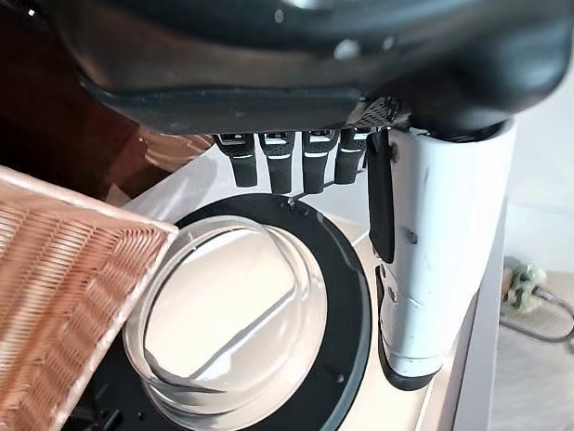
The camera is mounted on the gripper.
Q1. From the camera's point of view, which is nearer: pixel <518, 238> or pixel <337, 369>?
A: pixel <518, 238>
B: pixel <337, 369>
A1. B

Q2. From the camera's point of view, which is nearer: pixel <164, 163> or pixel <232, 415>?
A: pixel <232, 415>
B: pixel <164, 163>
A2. A

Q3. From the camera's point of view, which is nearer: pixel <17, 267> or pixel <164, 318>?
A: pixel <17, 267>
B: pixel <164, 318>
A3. A

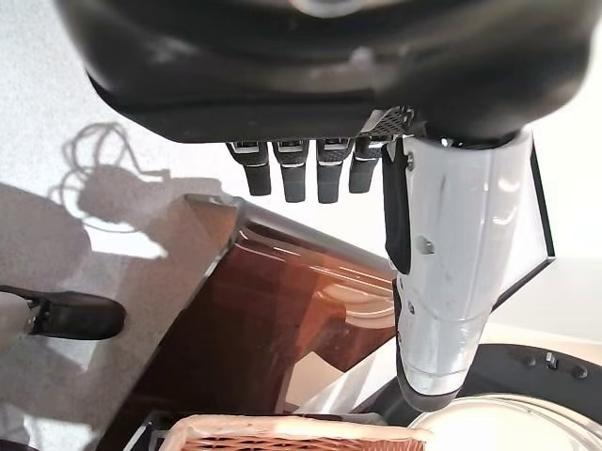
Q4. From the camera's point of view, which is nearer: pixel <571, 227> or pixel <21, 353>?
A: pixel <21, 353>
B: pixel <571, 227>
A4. A

